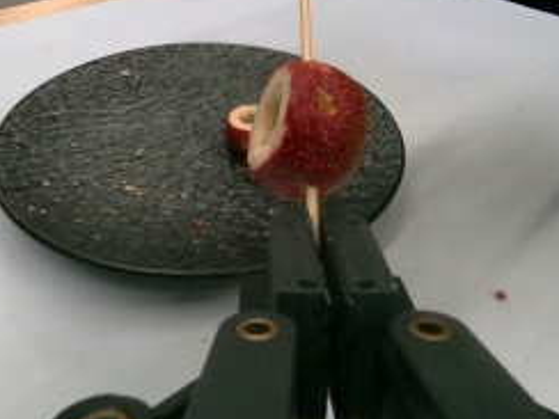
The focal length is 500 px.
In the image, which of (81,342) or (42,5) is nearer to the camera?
(81,342)

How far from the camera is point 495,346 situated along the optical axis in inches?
7.69

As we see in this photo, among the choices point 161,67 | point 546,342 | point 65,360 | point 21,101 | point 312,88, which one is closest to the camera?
point 312,88

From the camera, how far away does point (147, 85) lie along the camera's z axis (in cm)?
30.6

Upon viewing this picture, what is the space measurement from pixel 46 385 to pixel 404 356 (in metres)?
0.15

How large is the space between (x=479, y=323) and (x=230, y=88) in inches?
7.84

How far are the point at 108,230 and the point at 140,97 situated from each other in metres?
0.12

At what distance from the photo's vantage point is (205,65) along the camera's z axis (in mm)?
324

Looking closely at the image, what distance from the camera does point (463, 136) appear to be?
31.3 cm

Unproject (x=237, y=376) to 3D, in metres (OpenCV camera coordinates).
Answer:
(-0.005, 0.021, 0.062)

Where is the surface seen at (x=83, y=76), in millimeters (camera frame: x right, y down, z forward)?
(-119, -81, 297)

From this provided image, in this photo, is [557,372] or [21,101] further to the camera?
[21,101]

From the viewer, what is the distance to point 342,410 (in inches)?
3.17

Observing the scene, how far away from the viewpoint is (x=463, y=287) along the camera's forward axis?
21.8 centimetres

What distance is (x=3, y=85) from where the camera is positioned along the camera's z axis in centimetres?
32.5

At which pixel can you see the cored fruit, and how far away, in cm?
(317, 129), 12.8 cm

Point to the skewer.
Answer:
(305, 5)

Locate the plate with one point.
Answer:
(99, 163)

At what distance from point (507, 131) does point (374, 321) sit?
0.28 m

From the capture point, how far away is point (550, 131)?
32.3cm
